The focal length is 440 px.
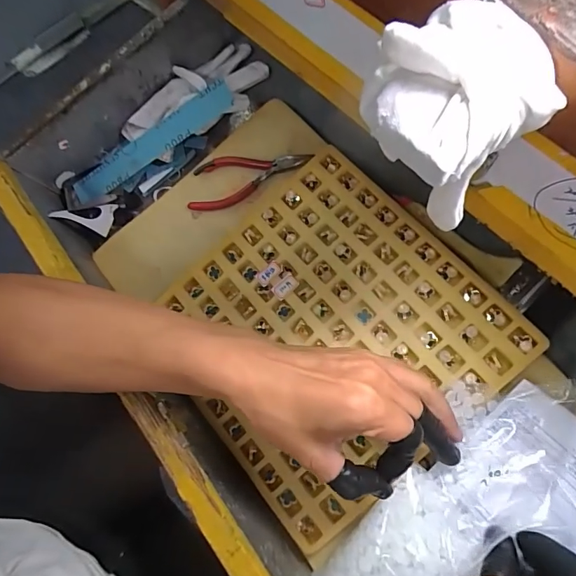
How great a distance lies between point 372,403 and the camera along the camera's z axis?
0.263m

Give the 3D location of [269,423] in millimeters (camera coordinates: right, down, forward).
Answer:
(-12, 87, 280)

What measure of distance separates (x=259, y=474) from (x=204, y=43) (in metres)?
0.446

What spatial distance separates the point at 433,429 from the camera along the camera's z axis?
0.986 ft

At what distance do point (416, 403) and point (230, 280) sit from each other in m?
0.203

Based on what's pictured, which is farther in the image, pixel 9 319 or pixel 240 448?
pixel 240 448

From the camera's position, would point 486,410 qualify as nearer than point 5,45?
Yes

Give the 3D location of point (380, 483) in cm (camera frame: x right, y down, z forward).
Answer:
(6.4, 13.5, 30.1)

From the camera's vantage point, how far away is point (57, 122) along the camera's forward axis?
1.444 ft

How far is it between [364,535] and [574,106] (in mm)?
302

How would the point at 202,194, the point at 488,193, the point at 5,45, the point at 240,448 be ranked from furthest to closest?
1. the point at 5,45
2. the point at 202,194
3. the point at 240,448
4. the point at 488,193

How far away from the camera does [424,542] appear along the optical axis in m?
0.317

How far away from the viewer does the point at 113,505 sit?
1.605ft

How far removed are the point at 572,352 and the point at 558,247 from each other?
0.158 metres

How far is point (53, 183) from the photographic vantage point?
0.490 m

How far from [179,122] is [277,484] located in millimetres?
361

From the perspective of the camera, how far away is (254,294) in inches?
15.90

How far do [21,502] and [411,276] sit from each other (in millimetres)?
476

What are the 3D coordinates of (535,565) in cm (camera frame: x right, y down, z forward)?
(16.1, 18.0, 28.4)

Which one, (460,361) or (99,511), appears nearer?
(460,361)

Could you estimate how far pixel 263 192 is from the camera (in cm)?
43.5

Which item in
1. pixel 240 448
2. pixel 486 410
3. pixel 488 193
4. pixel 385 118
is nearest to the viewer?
pixel 385 118

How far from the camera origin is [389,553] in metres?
0.314
